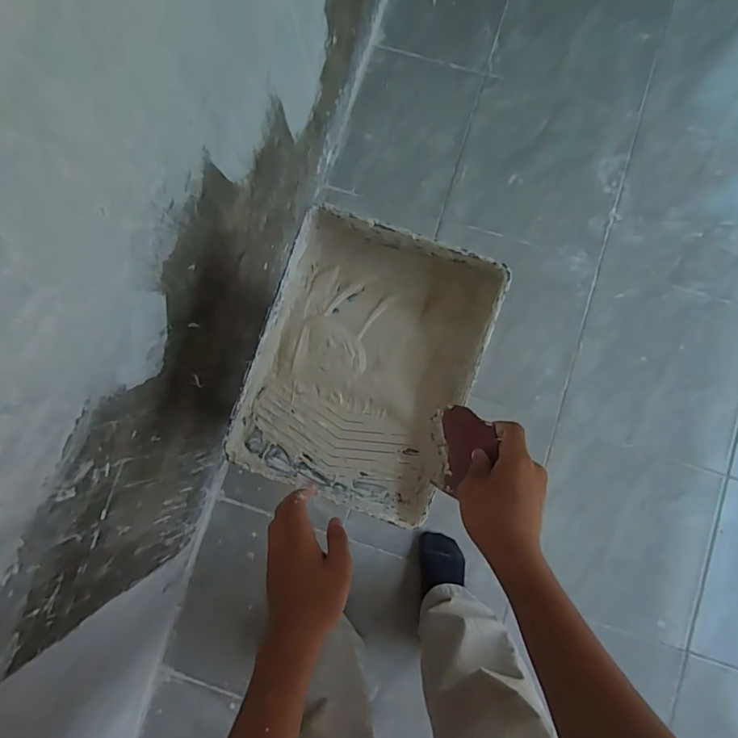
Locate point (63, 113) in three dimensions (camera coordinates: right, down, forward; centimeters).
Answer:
(-24.5, -20.5, 37.0)

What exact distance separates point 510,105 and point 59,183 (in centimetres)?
106.0

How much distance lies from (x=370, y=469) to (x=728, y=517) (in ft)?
3.021

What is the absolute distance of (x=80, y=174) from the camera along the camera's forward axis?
1.316 feet

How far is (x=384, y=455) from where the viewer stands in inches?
23.90

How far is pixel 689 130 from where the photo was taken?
1.112 metres

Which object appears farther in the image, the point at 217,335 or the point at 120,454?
the point at 217,335

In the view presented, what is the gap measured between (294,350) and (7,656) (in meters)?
0.473

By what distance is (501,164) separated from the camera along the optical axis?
1.104 metres

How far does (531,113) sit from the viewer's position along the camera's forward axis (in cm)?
110.6

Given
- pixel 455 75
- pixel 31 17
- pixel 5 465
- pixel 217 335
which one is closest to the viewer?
pixel 31 17

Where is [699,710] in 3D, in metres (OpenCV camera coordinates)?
(0.702, 0.726, 0.978)

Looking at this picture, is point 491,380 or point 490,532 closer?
point 490,532

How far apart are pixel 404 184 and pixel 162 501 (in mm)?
876

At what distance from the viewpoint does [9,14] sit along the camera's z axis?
0.309 meters

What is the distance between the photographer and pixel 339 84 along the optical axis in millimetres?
1006

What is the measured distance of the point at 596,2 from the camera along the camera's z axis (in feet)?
3.643

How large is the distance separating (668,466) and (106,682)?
1203 millimetres

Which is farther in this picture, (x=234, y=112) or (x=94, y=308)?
(x=234, y=112)

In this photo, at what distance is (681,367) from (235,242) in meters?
0.996

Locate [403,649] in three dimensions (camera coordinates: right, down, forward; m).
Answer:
(0.077, 0.628, 1.031)

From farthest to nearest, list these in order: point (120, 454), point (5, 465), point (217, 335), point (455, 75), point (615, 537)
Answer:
point (455, 75), point (615, 537), point (217, 335), point (120, 454), point (5, 465)

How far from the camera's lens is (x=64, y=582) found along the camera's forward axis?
0.584 meters
